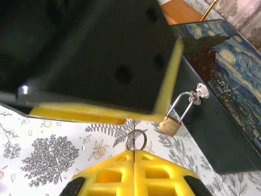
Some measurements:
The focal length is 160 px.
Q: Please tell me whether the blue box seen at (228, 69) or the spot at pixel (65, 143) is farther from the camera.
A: blue box seen at (228, 69)
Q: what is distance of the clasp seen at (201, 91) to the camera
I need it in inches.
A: 8.7
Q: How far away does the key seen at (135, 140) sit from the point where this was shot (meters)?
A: 0.238
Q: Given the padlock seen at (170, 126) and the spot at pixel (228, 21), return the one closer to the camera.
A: padlock seen at (170, 126)
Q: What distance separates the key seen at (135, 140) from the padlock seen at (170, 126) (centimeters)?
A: 5.7
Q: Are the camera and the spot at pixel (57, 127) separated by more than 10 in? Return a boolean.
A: False
